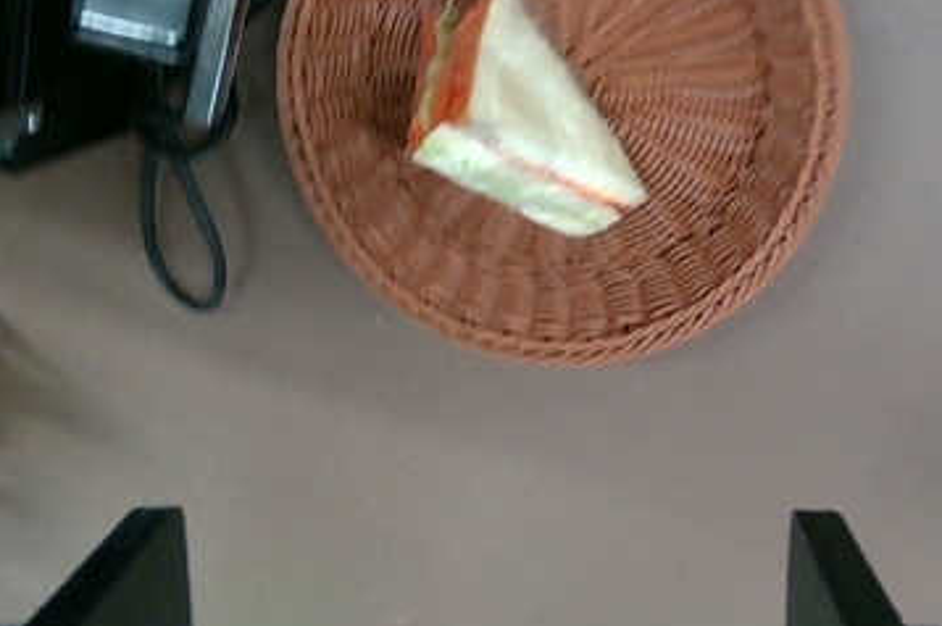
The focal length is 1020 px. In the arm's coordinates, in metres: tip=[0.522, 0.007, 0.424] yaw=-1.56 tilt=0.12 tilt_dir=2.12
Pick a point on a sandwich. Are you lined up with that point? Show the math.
Sandwich: at (503, 122)
Where the gripper would land: (624, 121)
Gap right in the image ≈ -0.050 m
Gap up in the image ≈ 0.016 m
Image right, in the arm's axes = (cos(yaw), sin(yaw)) = (cos(-1.56), sin(-1.56)) = (0.011, -1.000)
Image up, in the arm's axes = (-sin(yaw), cos(yaw)) = (1.000, 0.011)
Move = gap right × image right + gap up × image up = -0.050 × (0.011, -1.000) + 0.016 × (1.000, 0.011) = (0.015, 0.050) m
Goal = tip + move = (0.522, 0.007) + (0.015, 0.050) = (0.537, 0.057) m
Distance to move = √(0.015² + 0.050²) = 0.052 m
Lined up (within 0.02 m)? 0.052 ≥ 0.02, so no
